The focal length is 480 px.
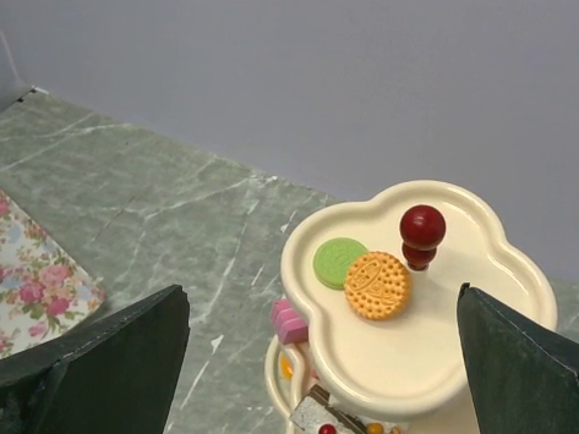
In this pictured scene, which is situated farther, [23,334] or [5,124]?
[5,124]

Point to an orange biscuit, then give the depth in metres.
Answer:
(377, 285), 0.332 metres

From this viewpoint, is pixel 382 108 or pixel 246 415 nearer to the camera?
pixel 246 415

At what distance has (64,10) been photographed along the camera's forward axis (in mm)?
737

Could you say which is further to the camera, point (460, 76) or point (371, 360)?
point (460, 76)

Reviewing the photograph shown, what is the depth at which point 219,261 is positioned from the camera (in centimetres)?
65.8

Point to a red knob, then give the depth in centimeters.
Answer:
[421, 230], 28.9 centimeters

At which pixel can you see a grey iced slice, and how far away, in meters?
[334, 427], 0.356 meters

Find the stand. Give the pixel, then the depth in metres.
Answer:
(427, 364), 0.311 metres

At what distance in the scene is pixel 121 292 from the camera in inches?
24.48

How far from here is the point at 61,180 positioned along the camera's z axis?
74.0 centimetres

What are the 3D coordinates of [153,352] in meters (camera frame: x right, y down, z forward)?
(-0.034, 0.034, 0.124)

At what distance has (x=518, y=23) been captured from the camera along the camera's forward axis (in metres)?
0.47

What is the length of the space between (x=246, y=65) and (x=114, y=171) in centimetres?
26.4

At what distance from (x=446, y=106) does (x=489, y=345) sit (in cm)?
50.9

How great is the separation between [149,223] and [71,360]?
2.046ft

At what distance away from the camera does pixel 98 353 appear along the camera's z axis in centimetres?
9.8

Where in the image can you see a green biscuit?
(340, 263)

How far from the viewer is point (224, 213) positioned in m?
0.71

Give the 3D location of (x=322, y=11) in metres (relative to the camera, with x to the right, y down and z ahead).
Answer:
(0.039, -0.237, 0.562)

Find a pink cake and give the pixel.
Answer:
(289, 319)

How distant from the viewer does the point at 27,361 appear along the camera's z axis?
92 mm

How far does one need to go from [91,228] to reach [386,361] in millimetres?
505
